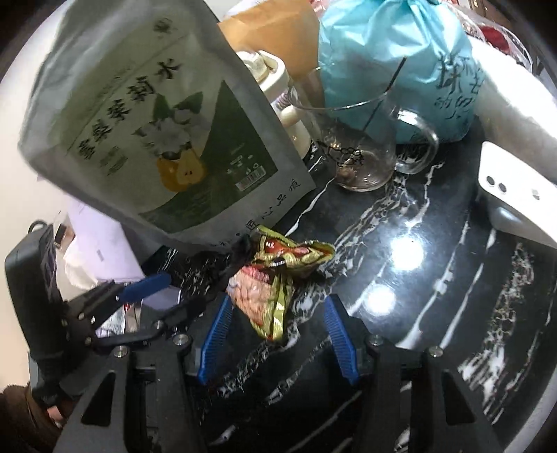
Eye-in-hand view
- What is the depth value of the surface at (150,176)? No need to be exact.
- about 137 mm
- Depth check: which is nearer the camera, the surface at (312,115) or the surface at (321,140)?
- the surface at (312,115)
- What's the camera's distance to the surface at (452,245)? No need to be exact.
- about 140 mm
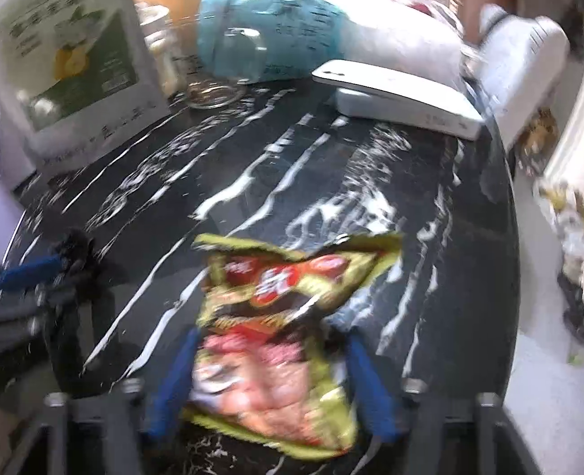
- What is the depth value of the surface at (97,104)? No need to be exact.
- about 206 mm
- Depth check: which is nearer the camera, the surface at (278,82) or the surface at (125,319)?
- the surface at (125,319)
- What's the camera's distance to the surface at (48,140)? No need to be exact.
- about 197 mm
